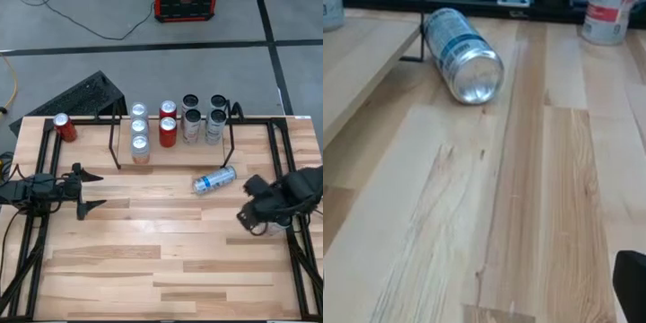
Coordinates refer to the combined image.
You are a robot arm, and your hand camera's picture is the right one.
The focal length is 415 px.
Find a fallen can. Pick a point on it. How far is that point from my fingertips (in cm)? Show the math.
Where the fingertips would meet: pixel (469, 271), depth ≈ 11.0 cm
Fallen can: pixel (463, 55), depth ≈ 41.0 cm
Ahead = object depth − fingertip depth = 41.0 − 11.0 = 30.0 cm
Right of the fingertips ≈ 2.3 cm
Down from the fingertips ≈ -16.2 cm
Total distance = √(ahead² + right² + down²) = √(30.0² + 2.3² + (-16.2)²) = 34.2 cm
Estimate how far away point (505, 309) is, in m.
0.242
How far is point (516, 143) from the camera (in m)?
0.382
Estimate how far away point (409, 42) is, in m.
0.458
